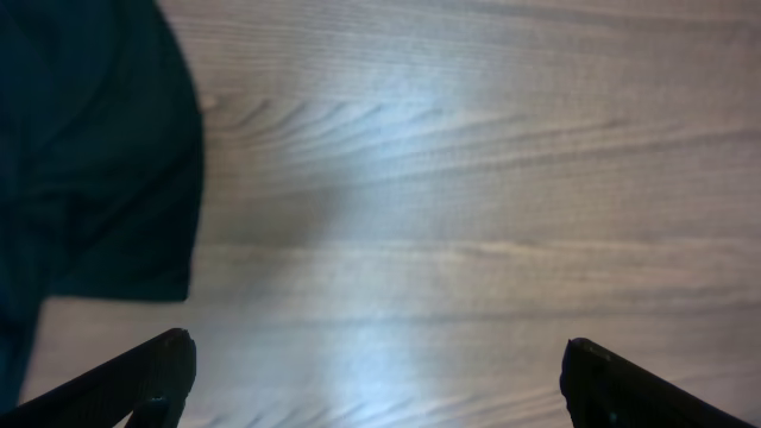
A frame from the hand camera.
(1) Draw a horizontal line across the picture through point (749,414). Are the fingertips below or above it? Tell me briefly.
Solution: The fingertips appear above point (749,414) in the picture.
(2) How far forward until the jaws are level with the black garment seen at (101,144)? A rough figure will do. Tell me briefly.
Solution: About 21 centimeters.
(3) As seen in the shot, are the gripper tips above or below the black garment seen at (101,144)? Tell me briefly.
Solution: The gripper tips appear below the black garment seen at (101,144) in the shot.
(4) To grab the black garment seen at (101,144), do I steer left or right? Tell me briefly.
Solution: Left, judging by the image.
